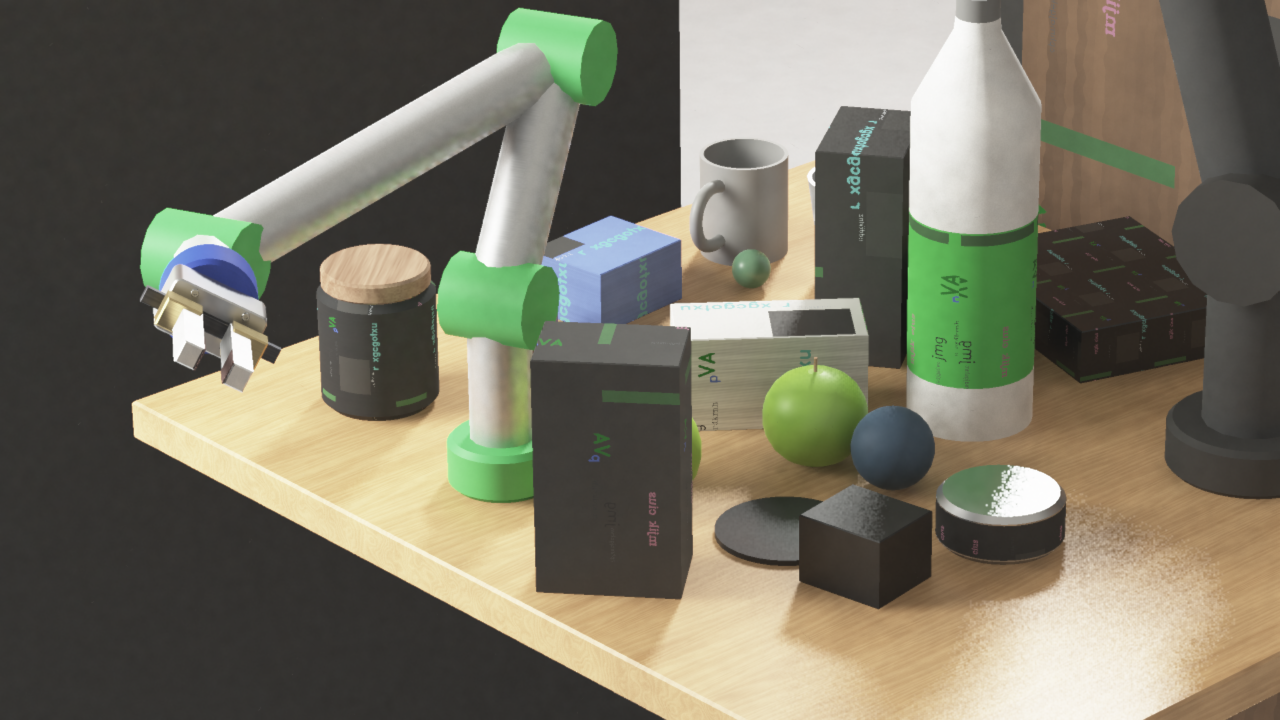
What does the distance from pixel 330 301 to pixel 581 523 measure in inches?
13.04

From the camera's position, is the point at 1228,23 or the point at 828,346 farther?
the point at 828,346

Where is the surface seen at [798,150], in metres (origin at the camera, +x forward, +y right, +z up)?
(5.204, 0.197, 0.261)

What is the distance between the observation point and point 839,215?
2956mm

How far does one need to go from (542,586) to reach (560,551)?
0.029 m

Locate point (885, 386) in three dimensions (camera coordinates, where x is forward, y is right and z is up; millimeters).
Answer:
(2968, 174, -19)

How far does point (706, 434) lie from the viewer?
2899 mm

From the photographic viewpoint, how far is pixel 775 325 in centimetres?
289.4

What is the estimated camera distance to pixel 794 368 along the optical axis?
288.7cm

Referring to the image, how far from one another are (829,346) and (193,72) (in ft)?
1.939

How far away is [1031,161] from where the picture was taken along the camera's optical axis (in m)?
2.818

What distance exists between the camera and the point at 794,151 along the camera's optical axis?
5.201 meters

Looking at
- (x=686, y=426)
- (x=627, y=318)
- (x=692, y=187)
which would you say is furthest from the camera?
(x=692, y=187)

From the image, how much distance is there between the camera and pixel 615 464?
2640mm

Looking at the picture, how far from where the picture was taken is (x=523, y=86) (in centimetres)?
276.2

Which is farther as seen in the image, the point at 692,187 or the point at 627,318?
the point at 692,187

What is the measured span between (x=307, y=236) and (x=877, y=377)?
19.37 inches
